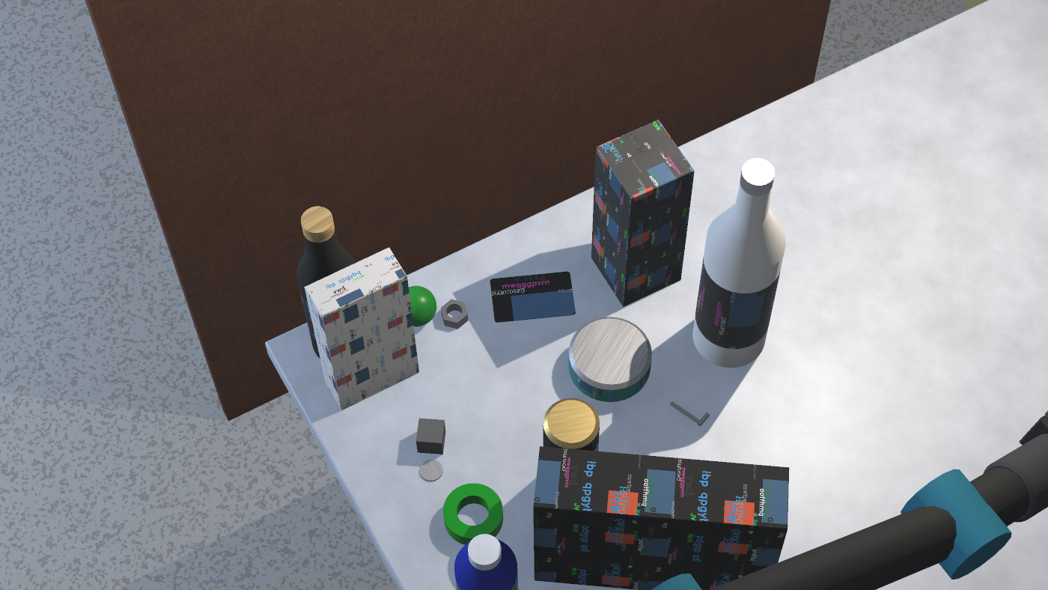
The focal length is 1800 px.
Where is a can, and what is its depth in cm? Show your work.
Pixel: (609, 359)
Opposite edges: (610, 317), (610, 401)
Size in the image = 401 - 317 = 84 px
Actual size ~ 8.9 cm
Distance = focal length * actual size / size in the image = 1800 * 8.9 / 84 = 190.7 cm
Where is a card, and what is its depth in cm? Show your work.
Pixel: (532, 296)
Opposite edges: (492, 300), (572, 292)
Size in the image = sqrt((572 - 492)**2 + (300 - 292)**2) = 80 px
Actual size ~ 8.5 cm
Distance = focal length * actual size / size in the image = 1800 * 8.5 / 80 = 191.2 cm
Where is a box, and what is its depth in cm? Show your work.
Pixel: (654, 519)
Opposite edges: (534, 513), (785, 534)
Size in the image = sqrt((785 - 534)**2 + (534 - 513)**2) = 252 px
Actual size ~ 22.4 cm
Distance = focal length * actual size / size in the image = 1800 * 22.4 / 252 = 160.0 cm
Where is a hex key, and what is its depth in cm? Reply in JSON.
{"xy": [689, 415], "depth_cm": 183.5}
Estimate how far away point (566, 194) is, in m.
2.714
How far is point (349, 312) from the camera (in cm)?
170.1
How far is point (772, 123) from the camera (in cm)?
202.6
